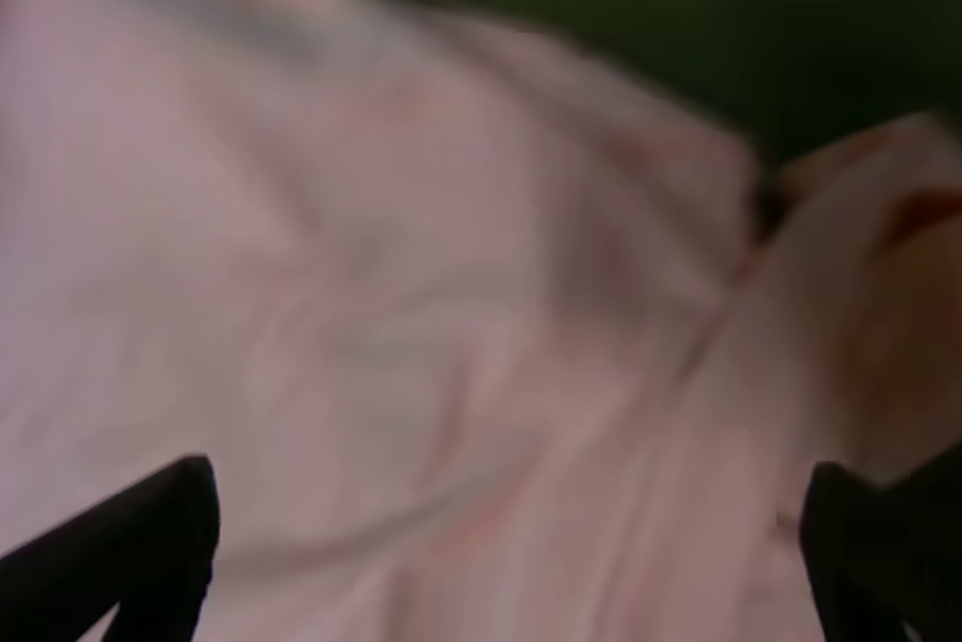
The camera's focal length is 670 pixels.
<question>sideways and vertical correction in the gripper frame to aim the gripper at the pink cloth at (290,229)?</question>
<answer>left by 91 mm / down by 28 mm</answer>
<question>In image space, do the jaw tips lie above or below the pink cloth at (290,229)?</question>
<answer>below</answer>
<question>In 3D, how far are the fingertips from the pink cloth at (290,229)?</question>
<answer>205 mm</answer>
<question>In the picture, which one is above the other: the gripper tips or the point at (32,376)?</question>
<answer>the point at (32,376)</answer>
